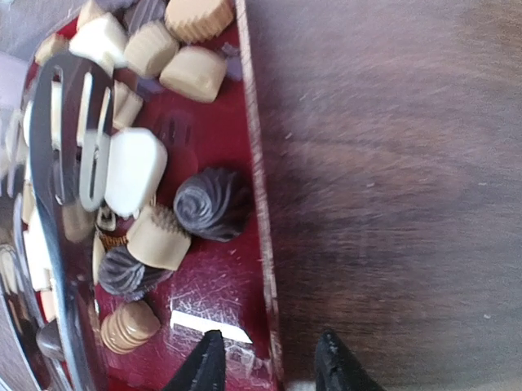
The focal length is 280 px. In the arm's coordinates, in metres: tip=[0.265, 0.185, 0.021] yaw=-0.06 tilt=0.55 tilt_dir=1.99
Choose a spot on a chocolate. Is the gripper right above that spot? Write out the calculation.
Chocolate: at (213, 201)
Spot straight below the gripper: (277, 329)
Gap right in the picture ≈ -0.017 m
Gap up in the picture ≈ 0.052 m
Picture right, in the arm's axes = (cos(yaw), sin(yaw)) = (cos(-0.06), sin(-0.06)) = (0.998, -0.060)
Picture up, in the arm's axes = (-sin(yaw), cos(yaw)) = (0.060, 0.998)
Move = gap right · picture right + gap up · picture up = -0.017 · (0.998, -0.060) + 0.052 · (0.060, 0.998) = (-0.014, 0.053) m
Target = tip + move = (0.265, 0.185) + (-0.014, 0.053) = (0.251, 0.238) m
Distance to move = √((-0.014)² + 0.053²) = 0.055 m
Lined up (within 0.02 m)? 0.055 ≥ 0.02, so no
